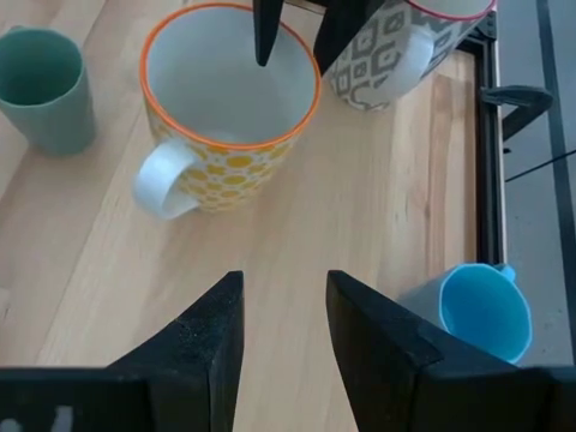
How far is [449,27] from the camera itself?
0.24 meters

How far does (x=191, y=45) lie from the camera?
197 mm

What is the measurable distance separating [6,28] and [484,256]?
63.6 cm

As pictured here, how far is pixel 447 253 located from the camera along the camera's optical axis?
0.48m

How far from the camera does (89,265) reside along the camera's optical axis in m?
0.24

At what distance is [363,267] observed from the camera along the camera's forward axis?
285mm

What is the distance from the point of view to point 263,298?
25.8 centimetres

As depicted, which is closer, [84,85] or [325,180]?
[325,180]

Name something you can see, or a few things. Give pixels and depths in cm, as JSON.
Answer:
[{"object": "grey-and-white patterned mug", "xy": [382, 54], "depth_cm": 27.3}, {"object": "yellow patterned mug", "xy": [222, 114], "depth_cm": 23.8}]

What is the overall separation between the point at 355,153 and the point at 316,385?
176 millimetres

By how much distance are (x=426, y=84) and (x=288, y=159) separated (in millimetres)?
367

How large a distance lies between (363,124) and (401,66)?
8.3 cm

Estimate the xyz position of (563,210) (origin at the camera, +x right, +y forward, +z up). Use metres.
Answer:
(1.162, 1.749, 0.023)

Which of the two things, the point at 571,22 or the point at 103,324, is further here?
the point at 571,22

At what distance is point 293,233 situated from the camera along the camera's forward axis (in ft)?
0.92

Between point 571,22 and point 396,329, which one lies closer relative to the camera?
point 396,329

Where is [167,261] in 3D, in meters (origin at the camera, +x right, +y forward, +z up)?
(-0.079, 0.250, -0.029)

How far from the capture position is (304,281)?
269 millimetres
